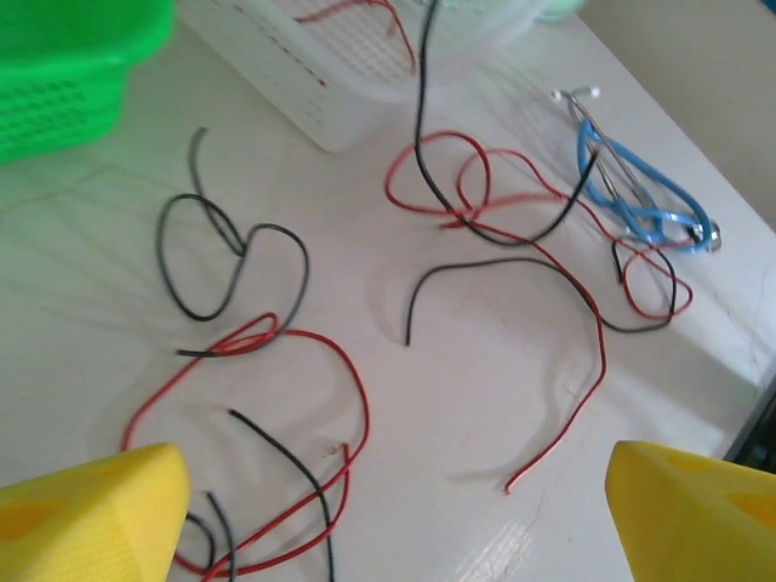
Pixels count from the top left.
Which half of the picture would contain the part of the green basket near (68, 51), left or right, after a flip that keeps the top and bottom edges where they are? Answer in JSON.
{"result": "right"}
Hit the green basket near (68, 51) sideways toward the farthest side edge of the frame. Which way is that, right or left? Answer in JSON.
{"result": "right"}
